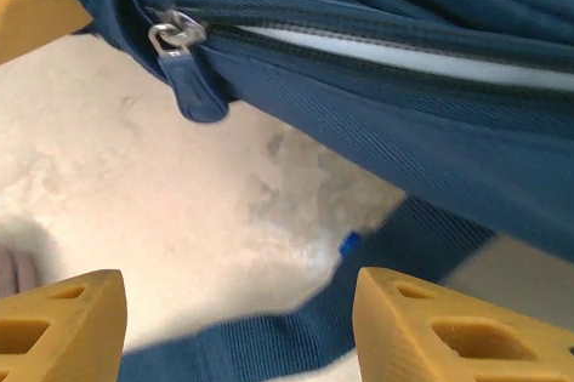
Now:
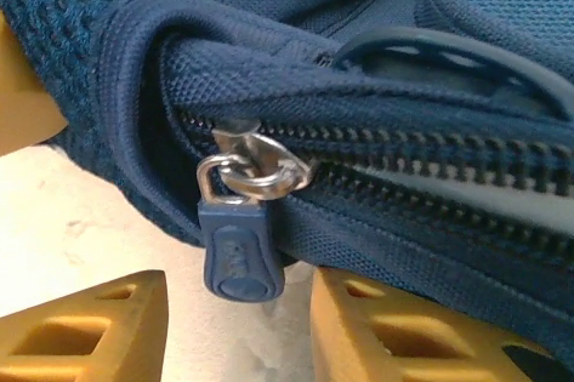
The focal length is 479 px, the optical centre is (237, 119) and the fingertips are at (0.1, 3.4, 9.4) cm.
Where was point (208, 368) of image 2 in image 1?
[228, 191]
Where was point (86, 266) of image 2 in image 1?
[138, 129]
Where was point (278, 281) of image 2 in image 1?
[223, 106]
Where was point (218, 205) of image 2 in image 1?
[167, 55]
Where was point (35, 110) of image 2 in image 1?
[71, 9]
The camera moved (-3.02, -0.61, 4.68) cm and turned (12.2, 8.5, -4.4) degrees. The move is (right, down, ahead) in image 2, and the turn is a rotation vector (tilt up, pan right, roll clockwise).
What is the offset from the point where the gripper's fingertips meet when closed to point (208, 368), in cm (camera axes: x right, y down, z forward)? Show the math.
Match in image 1: (228, 191)
Lens distortion: small
Without the rotation = (228, 191) rotated by (-12.2, -8.5, 4.4) degrees = (143, 299)
Disparity in y = 299 - 368 = -69 px
Pixels from centre = 299 - 119 = 180 px
Depth = (focal length · move down - pixels from centre · move ahead) / disparity = (479 · (-0.61) - 180 · 4.68) / (-69) = (-292.19 - 842.4) / (-69) = -1134.59 / (-69) = 16.4 cm
Right of the camera = (x - centre x) · depth / focal length = (208 - 237) · 16.4 / 479 = -1.0 cm
Down from the camera = (y - centre y) · depth / focal length = (368 - 119) · 16.4 / 479 = 8.5 cm
From the fingertips = (right, down, depth) - fingertips = (-1.0, 8.5, 16.4) - (0.1, 3.4, 9.4) = (-1.1, 5.1, 7.0) cm
Between the fingers? no
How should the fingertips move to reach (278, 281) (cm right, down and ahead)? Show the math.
Match in image 1: (223, 106)
Lens distortion: small
Without the rotation = (223, 106) rotated by (-12.2, -8.5, 4.4) degrees = (147, 206)
Disparity in x = 147 - 278 = -131 px
Pixels from centre = 147 - 237 = -90 px
Depth = (focal length · move right - pixels from centre · move ahead) / disparity = (479 · (-3.02) - (-90) · 4.68) / (-131) = (-1446.58 - (-421.2)) / (-131) = -1025.38 / (-131) = 7.8 cm
Right of the camera = (x - centre x) · depth / focal length = (278 - 237) · 7.8 / 479 = 0.7 cm
Down from the camera = (y - centre y) · depth / focal length = (281 - 119) · 7.8 / 479 = 2.6 cm
From the fingertips = (right, down, depth) - fingertips = (0.7, 2.6, 7.8) - (0.1, 3.4, 9.4) = (0.6, -0.8, -1.6) cm
Between the fingers? maybe
